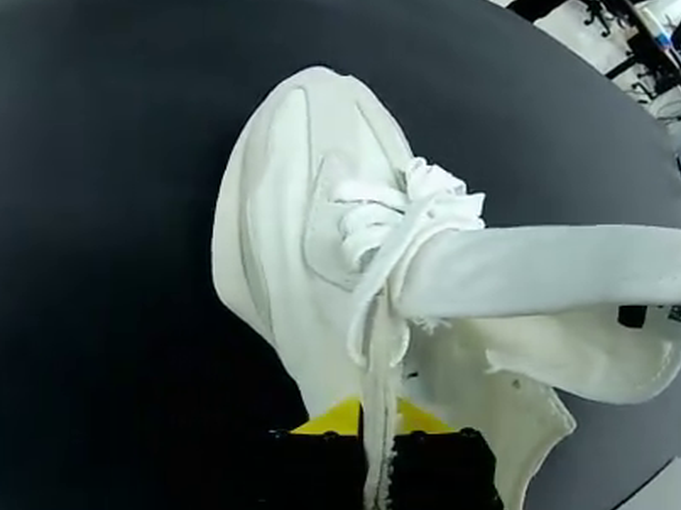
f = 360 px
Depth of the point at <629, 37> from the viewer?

Its depth is about 112.9 inches.

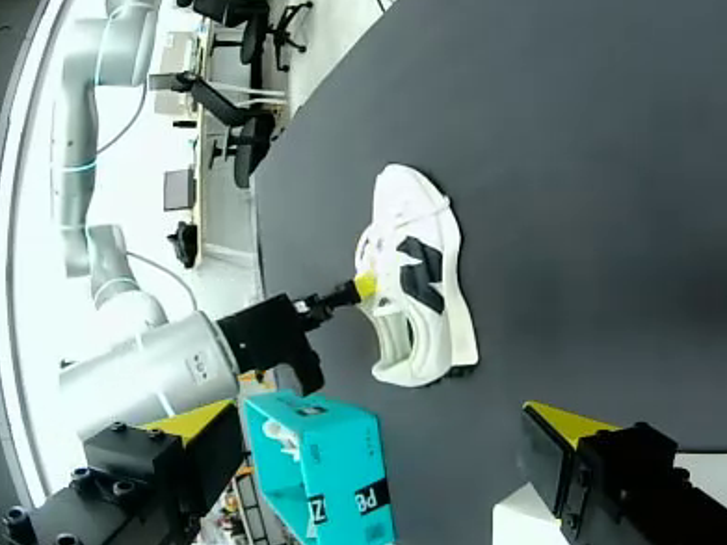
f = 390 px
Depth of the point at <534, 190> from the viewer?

Its depth is about 14.9 inches.

